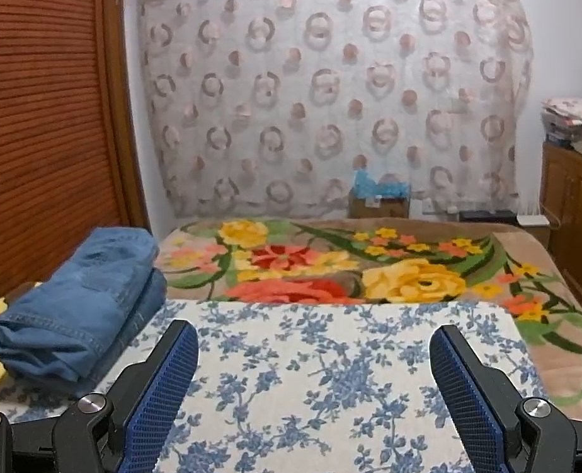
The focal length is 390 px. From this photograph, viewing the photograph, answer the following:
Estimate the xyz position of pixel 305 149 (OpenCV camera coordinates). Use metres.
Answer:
(0.078, -0.492, 2.161)

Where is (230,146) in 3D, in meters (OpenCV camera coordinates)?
(-0.360, -0.525, 2.227)

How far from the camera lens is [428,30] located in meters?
1.771

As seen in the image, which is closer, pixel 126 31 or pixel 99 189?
pixel 99 189

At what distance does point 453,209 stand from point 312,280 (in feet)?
4.217

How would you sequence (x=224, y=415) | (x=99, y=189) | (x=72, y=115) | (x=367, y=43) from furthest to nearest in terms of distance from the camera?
(x=367, y=43), (x=99, y=189), (x=72, y=115), (x=224, y=415)

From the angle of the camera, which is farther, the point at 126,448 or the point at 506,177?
the point at 506,177

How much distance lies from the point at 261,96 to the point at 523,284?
1.672m

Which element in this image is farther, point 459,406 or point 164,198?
point 164,198

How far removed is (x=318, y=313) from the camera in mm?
535

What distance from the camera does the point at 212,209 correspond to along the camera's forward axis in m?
2.405

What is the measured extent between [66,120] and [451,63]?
6.028 ft

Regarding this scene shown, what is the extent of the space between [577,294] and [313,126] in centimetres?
169.3

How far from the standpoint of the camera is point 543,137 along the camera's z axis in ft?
6.074

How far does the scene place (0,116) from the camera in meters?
0.800

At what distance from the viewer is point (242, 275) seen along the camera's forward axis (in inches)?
48.67

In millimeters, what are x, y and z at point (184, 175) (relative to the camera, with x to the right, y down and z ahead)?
(-665, -375, 2349)

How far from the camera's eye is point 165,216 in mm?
2492

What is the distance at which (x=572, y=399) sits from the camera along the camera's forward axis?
56.4 cm

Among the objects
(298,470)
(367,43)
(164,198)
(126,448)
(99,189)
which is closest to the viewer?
(126,448)

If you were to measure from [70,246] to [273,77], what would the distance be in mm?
1430

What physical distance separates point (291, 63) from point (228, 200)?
0.901 meters

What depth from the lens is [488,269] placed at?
3.620ft
